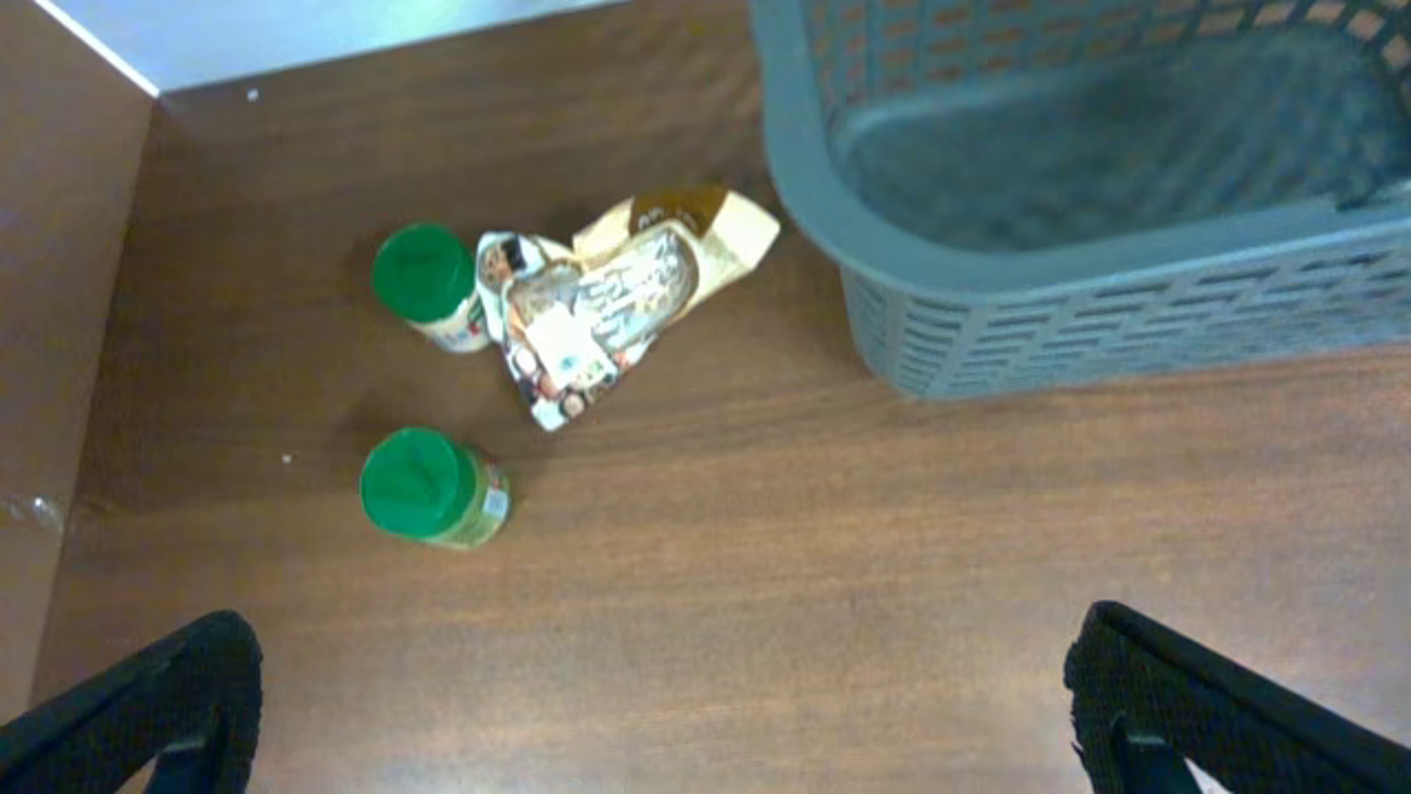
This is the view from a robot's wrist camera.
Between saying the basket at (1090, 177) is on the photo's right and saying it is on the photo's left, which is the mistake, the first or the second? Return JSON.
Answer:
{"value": "the second"}
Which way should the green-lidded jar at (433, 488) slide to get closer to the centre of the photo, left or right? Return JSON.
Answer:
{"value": "right"}
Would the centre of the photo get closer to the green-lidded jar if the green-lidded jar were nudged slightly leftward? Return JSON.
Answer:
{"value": "no"}
